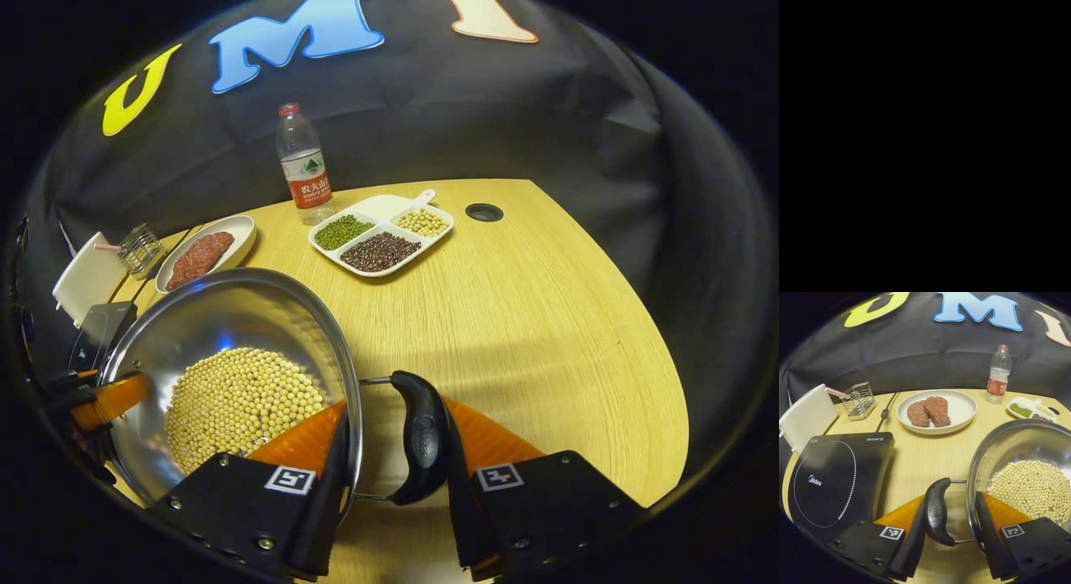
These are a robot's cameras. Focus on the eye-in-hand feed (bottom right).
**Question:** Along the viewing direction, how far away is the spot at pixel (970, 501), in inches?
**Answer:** 4.0 inches.

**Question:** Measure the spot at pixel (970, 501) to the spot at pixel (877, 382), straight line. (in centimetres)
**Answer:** 57.8 centimetres.

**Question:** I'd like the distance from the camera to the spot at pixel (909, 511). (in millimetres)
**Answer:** 103 millimetres.

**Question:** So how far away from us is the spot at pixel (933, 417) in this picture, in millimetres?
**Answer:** 313 millimetres.

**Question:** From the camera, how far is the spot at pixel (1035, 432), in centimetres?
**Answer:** 16.8 centimetres.

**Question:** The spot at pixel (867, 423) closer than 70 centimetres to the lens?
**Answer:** Yep.

